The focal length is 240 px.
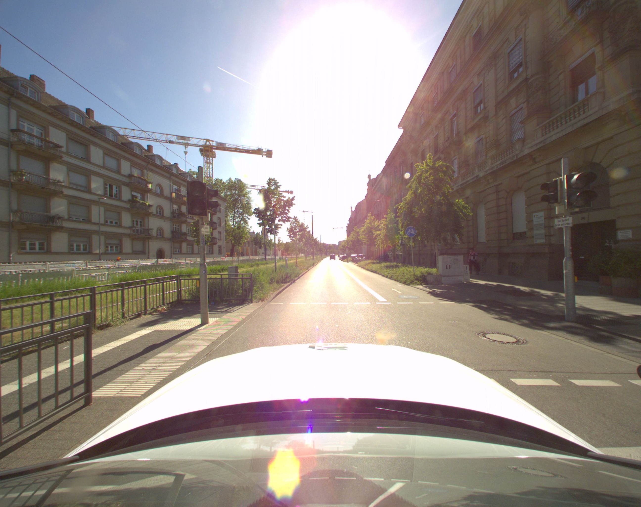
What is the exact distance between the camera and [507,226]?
46.6 ft

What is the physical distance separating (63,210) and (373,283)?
29.5 m

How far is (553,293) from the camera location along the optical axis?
8.28 metres

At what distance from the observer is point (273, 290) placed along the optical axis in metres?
10.1

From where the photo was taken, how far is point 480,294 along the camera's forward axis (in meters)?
8.77

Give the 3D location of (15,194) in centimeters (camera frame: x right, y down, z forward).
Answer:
(-2484, -455, 1925)

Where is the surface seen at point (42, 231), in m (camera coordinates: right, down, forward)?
(-24.74, -1.78, 20.98)

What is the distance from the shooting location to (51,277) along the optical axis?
12.0 metres

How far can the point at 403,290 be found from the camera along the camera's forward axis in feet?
34.7

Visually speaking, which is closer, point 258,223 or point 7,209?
point 258,223

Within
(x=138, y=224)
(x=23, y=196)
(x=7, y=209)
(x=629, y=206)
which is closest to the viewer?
(x=629, y=206)

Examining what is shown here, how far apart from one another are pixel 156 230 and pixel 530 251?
1646 inches

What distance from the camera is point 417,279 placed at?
42.2 ft

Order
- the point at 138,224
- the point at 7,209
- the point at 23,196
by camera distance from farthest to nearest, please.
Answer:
1. the point at 138,224
2. the point at 23,196
3. the point at 7,209

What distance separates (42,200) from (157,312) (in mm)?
25656

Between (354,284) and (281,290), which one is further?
(354,284)

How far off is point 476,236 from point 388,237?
26.8ft

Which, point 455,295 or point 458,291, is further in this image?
point 458,291

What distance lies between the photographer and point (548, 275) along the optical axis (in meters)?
11.3

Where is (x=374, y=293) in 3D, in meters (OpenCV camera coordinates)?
(2.03, 1.66, 9.78)

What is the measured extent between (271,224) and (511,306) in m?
12.4

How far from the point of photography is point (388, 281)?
14.2 meters

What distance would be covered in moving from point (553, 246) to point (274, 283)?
523 inches
